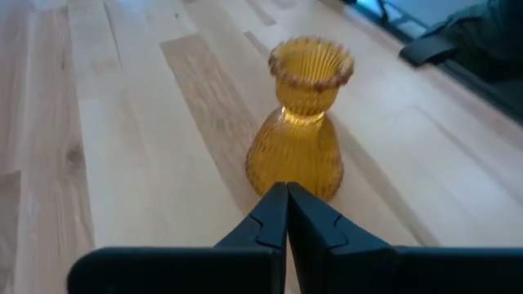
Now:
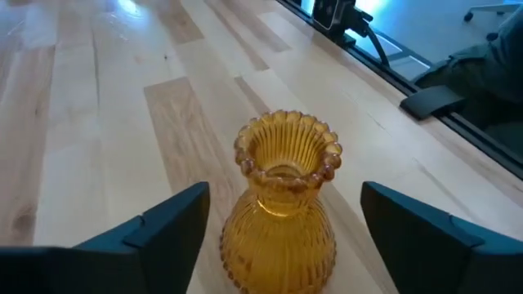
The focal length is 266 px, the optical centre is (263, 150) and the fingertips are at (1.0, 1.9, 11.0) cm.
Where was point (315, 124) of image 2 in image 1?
[332, 45]
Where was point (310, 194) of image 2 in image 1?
[328, 99]
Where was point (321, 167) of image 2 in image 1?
[338, 77]
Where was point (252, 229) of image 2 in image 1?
[278, 141]
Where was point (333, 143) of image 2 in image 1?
[347, 58]
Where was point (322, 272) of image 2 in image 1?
[333, 183]
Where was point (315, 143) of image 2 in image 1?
[332, 60]
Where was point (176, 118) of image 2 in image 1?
[194, 69]
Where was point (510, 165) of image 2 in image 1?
[502, 107]
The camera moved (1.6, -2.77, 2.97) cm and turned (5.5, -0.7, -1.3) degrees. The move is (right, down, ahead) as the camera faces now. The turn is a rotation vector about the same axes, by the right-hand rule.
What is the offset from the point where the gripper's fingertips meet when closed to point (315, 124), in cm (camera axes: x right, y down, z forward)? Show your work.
In image 1: (332, 45)
Lens distortion: small
With the camera's turn undone = (332, 45) rotated by (-5.5, 0.7, 1.3) degrees = (335, 75)
Shift in y = 75 - 124 = -49 px
Pixels from centre = 75 - 150 = -75 px
Depth = (focal length * move down - pixels from centre * move ahead) / shift = (266 * (-2.77) - (-75) * 2.97) / (-49) = (-736.82 - (-222.75)) / (-49) = -514.07 / (-49) = 10.5 cm
Right of the camera = (x - centre x) * depth / focal length = (315 - 263) * 10.5 / 266 = 2.1 cm
Down from the camera = (y - centre y) * depth / focal length = (124 - 150) * 10.5 / 266 = -1.0 cm
Offset = (right, down, depth) - fingertips = (2.1, -1.0, 10.5) - (1.0, 1.9, 11.0) = (1.1, -2.9, -0.5) cm
Between the fingers? no
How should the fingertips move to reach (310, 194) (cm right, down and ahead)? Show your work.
In image 1: (328, 99)
Lens distortion: small
With the camera's turn undone = (328, 99) rotated by (-5.5, 0.7, 1.3) degrees = (331, 126)
Shift in y = 126 - 194 = -68 px
Pixels from centre = 126 - 150 = -24 px
Depth = (focal length * move down - pixels from centre * move ahead) / shift = (266 * (-2.77) - (-24) * 2.97) / (-68) = (-736.82 - (-71.28)) / (-68) = -665.54 / (-68) = 9.8 cm
Right of the camera = (x - centre x) * depth / focal length = (310 - 263) * 9.8 / 266 = 1.7 cm
Down from the camera = (y - centre y) * depth / focal length = (194 - 150) * 9.8 / 266 = 1.6 cm
Offset = (right, down, depth) - fingertips = (1.7, 1.6, 9.8) - (1.0, 1.9, 11.0) = (0.7, -0.3, -1.2) cm
Between the fingers? yes
